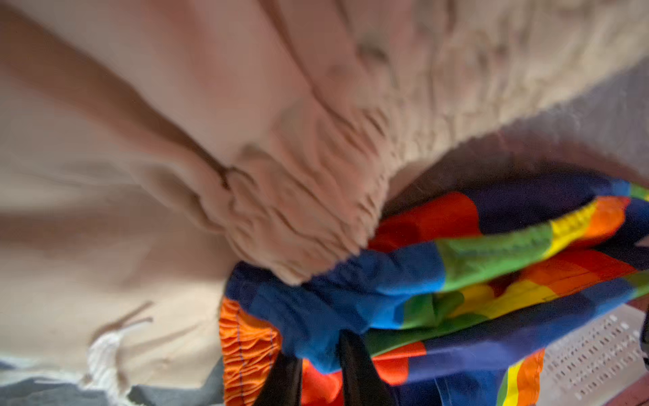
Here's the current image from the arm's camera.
which of point column 557, row 384 and point column 159, row 373 does the camera see from farther away
Answer: point column 557, row 384
Compute the norm of the vector from point column 388, row 318 to point column 518, row 141. I need it in inches.
Answer: 5.1 inches
Do you think point column 488, row 315 or point column 518, row 141 is closer to the camera?
Answer: point column 488, row 315
how far away is point column 388, row 318 from the camera in this shot
I need it in inches.
Answer: 3.9 inches
